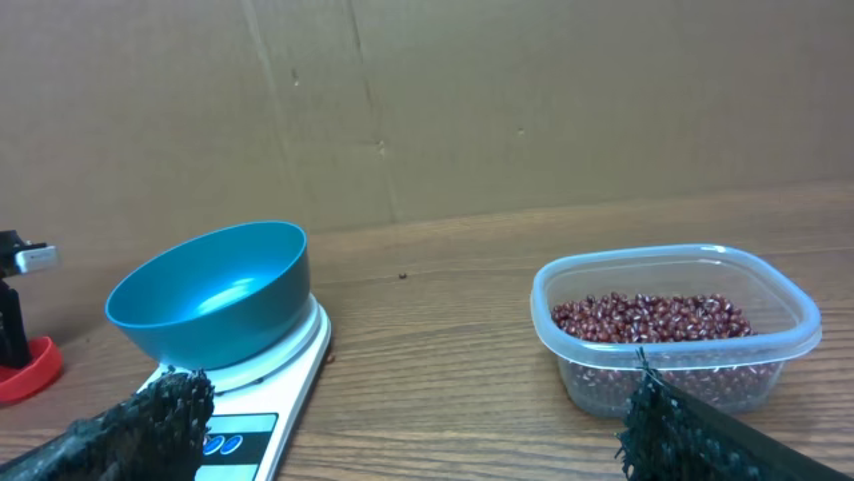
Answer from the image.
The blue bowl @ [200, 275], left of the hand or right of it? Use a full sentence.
From the hand's current position, the blue bowl @ [200, 275] is to the left.
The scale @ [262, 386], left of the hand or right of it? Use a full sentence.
From the hand's current position, the scale @ [262, 386] is to the left.
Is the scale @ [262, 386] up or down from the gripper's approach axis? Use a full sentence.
For pointing at the scale @ [262, 386], the required vertical shift in gripper coordinates is down.
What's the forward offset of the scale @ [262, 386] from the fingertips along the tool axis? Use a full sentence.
The scale @ [262, 386] lies ahead of the gripper tips, along the gripper axis, by 19.0 cm.
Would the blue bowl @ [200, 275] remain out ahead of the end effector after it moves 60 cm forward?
no
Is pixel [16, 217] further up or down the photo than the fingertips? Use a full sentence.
In the photo, pixel [16, 217] appears further up.
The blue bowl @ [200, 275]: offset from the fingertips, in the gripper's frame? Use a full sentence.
The fingertips will meet the blue bowl @ [200, 275] after a gripper-frame move of 22.8 cm to the left, 14.5 cm down and 30.8 cm forward.
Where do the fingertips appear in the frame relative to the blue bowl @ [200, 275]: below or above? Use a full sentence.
In the frame, the fingertips are below the blue bowl @ [200, 275].
